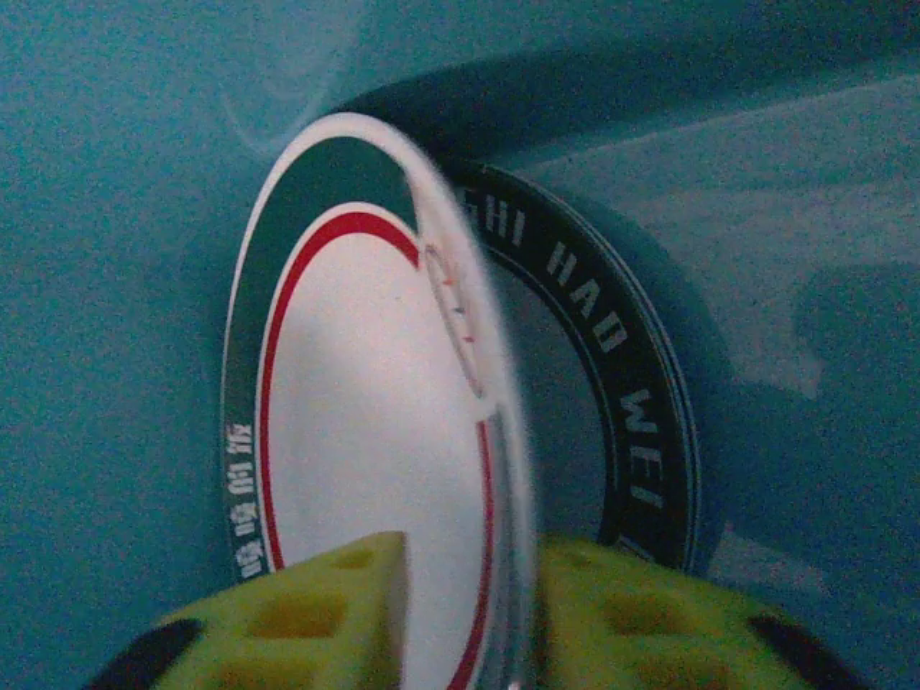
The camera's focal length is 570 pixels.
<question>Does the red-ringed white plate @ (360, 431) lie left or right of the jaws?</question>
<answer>Left</answer>
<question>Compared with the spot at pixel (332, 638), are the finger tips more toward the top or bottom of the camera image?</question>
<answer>Top</answer>
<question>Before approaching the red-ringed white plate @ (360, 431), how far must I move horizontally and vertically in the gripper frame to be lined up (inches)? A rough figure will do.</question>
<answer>Left 1 inch and down 1 inch</answer>
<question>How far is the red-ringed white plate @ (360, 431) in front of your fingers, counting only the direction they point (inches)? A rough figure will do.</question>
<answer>3 inches</answer>
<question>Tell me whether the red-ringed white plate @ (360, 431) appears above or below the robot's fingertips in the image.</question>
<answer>Above</answer>
